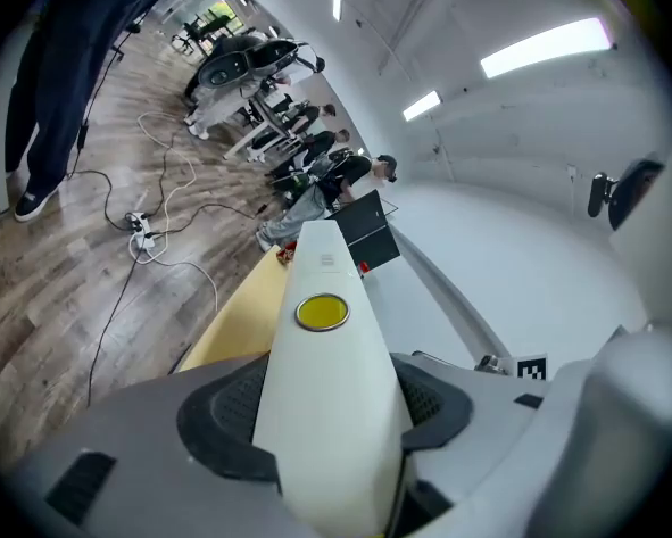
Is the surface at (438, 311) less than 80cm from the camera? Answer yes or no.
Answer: no
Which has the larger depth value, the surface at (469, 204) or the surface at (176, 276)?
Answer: surface at (469, 204)
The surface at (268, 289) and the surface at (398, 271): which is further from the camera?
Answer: surface at (398, 271)
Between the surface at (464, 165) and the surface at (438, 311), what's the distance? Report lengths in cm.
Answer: 265
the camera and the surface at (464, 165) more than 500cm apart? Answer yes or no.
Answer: no
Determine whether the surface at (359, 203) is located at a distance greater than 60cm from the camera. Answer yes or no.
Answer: yes
